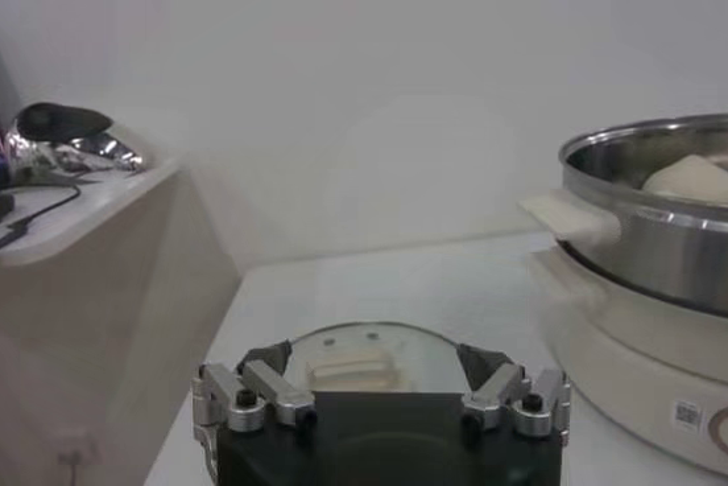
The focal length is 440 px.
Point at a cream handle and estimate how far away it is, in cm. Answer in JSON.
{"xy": [579, 223], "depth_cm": 31.6}
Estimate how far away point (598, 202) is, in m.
0.322
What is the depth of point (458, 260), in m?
0.685
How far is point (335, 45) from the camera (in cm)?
63.0
